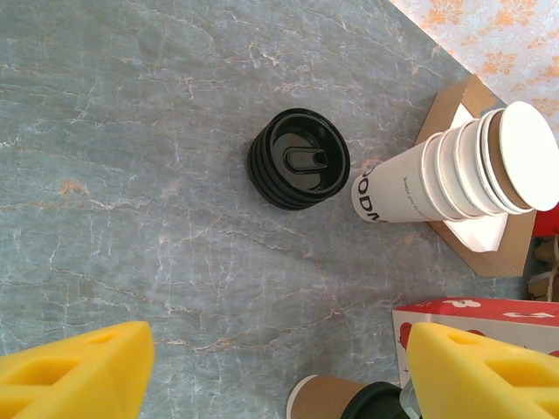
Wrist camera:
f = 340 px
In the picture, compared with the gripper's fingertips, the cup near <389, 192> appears higher.
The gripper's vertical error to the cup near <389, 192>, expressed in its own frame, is 0.063 m down.
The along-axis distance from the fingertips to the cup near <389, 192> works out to 0.253 m.
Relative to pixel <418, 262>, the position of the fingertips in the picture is lower.
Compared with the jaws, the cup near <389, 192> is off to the right.
